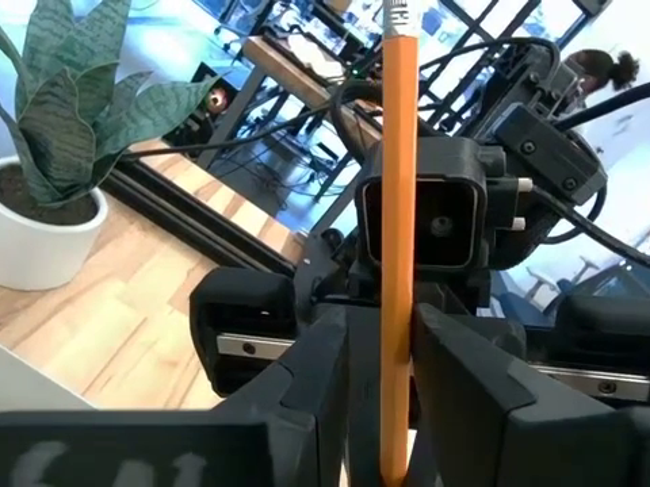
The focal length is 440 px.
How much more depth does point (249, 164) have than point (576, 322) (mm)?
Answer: approx. 2640 mm
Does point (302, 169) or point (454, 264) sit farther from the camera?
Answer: point (302, 169)
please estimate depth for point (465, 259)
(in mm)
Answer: approx. 173 mm
